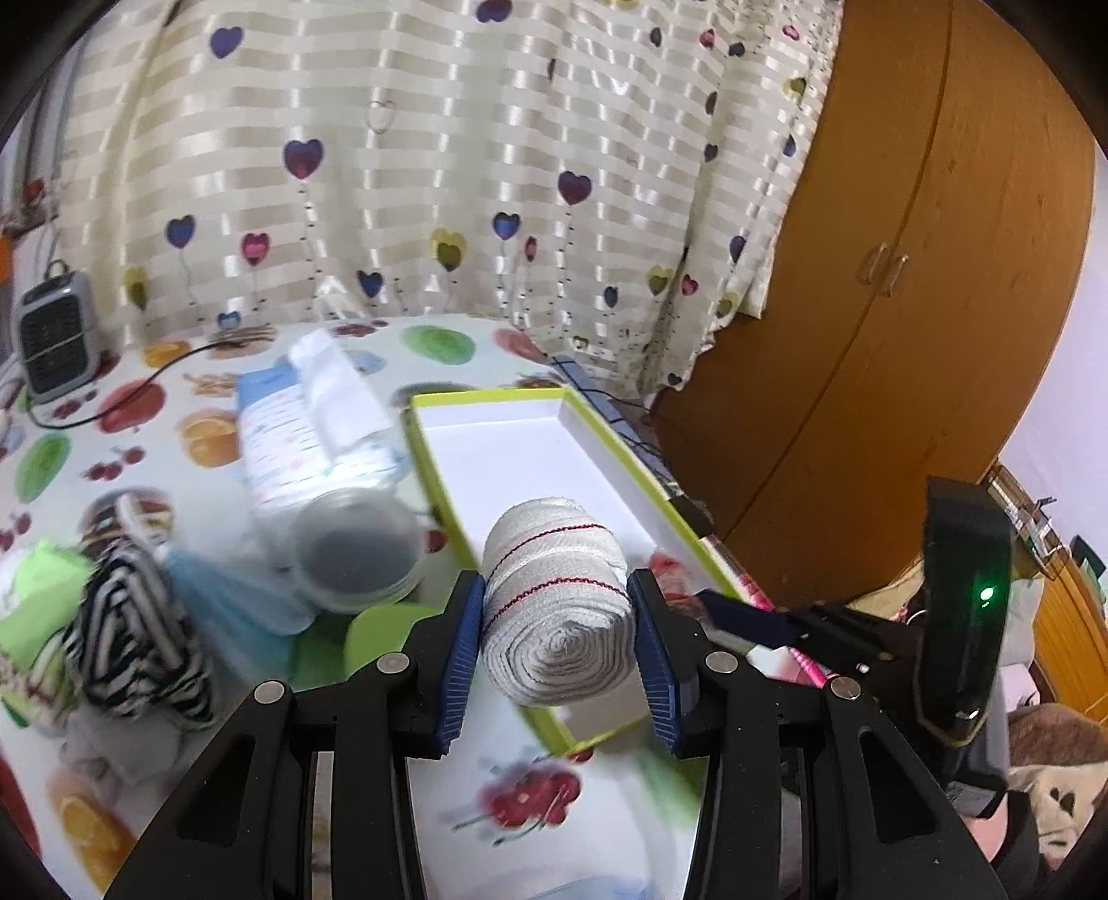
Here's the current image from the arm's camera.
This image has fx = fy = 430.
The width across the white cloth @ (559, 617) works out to 0.039 m.
